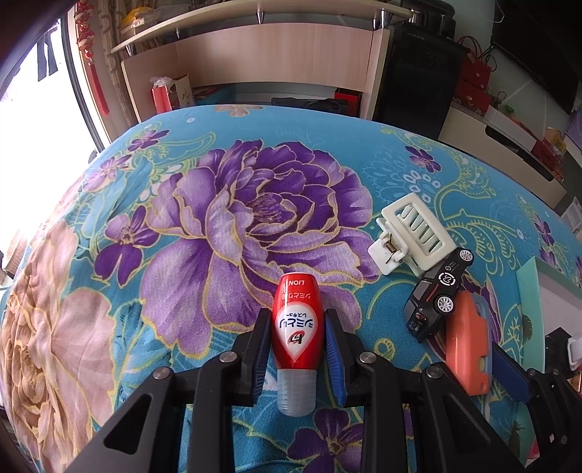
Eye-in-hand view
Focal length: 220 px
Distance from camera to the car located at (436, 291): does it exceed 5 centimetres?
(A) No (B) Yes
Answer: B
Distance from camera to the red bottle located at (297, 323): does it exceed 8 centimetres?
(A) No (B) Yes
Answer: B
Distance from camera to point (199, 194): does it exceed 8 centimetres?
(A) Yes (B) No
Answer: A
